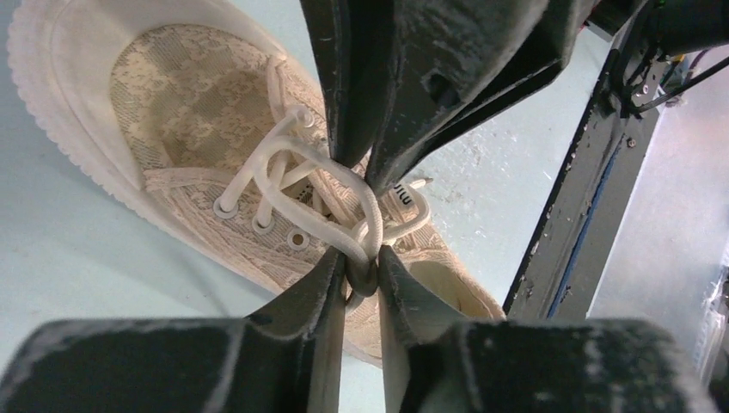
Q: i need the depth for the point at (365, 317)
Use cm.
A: That's 16.2 centimetres.
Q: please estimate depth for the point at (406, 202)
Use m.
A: 0.173 metres from the camera.
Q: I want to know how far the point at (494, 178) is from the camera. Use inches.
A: Looks like 11.8 inches.
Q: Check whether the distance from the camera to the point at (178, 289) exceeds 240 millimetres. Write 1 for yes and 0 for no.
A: 0
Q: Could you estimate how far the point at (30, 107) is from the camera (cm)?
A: Roughly 12.9 centimetres.
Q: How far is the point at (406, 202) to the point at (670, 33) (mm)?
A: Somewhere around 407 millimetres.
